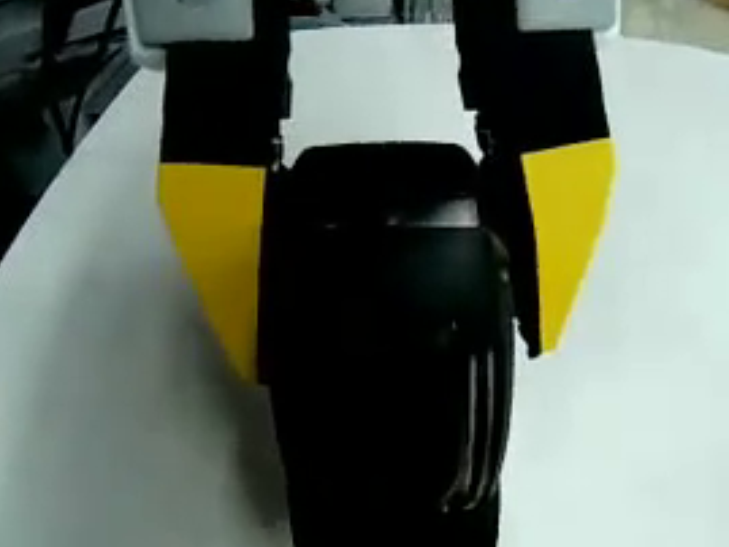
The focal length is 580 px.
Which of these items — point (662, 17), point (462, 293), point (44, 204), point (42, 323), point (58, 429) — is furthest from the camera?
point (662, 17)

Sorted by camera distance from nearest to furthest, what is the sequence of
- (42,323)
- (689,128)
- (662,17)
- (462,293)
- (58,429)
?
(462,293)
(58,429)
(42,323)
(689,128)
(662,17)

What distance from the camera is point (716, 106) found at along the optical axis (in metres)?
0.329

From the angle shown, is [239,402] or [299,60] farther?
[299,60]

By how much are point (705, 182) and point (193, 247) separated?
259mm

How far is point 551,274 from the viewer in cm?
11.4

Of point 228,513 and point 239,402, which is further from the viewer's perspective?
point 239,402

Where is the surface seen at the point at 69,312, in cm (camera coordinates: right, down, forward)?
(-11.3, 1.3, 19.9)

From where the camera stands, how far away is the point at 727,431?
0.492ft

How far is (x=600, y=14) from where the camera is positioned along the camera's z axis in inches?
3.92

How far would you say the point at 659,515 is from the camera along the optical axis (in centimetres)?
13.2

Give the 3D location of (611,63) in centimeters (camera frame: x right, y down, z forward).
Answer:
(17.6, -15.6, 37.2)

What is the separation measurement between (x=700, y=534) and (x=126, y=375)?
7.18 inches

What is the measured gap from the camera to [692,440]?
150 millimetres

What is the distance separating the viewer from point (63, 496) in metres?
0.142

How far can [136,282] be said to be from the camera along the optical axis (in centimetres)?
21.0

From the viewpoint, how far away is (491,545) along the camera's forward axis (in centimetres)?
11.0

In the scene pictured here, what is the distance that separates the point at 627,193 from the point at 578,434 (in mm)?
138

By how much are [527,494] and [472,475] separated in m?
0.056

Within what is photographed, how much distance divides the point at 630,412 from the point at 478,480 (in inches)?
3.39

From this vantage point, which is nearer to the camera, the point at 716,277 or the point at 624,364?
the point at 624,364

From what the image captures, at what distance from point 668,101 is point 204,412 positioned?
33.4 cm

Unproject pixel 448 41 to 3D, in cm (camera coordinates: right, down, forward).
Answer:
(6.0, -17.1, 39.6)
